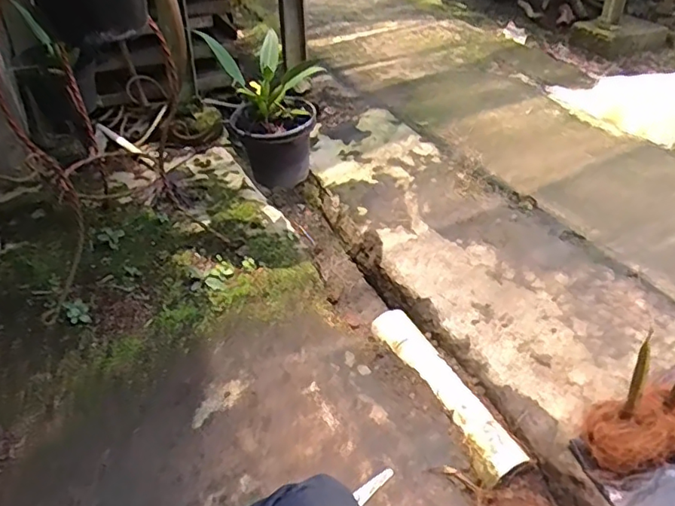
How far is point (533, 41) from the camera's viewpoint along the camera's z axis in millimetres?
2357

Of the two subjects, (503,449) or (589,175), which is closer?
(503,449)

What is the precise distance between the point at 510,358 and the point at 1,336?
0.976 metres

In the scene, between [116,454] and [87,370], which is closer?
[116,454]

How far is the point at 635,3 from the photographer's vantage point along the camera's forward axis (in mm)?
2426

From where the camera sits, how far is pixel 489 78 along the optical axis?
2056 mm

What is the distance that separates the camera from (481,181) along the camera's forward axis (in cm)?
149.7

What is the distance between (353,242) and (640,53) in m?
1.600

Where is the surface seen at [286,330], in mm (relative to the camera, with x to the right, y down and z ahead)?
(-99, 151, 1107)

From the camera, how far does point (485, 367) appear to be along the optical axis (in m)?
1.031

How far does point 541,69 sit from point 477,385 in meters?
1.527

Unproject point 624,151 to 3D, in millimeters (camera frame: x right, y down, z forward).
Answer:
(819, -289, 1617)

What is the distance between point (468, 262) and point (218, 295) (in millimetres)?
543

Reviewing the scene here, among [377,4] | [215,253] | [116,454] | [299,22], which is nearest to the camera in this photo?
[116,454]

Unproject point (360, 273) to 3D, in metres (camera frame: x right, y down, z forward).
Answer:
(0.056, 0.050, 1.372)

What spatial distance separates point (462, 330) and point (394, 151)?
69.1 centimetres

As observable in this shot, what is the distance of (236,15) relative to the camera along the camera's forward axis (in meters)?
2.422

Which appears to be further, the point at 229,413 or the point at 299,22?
the point at 299,22

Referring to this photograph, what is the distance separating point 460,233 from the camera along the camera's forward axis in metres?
1.336

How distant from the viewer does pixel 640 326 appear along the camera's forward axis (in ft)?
3.528

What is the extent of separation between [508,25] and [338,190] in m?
1.546

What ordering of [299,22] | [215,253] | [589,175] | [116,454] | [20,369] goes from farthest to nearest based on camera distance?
[299,22], [589,175], [215,253], [20,369], [116,454]

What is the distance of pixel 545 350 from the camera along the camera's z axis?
3.439 ft
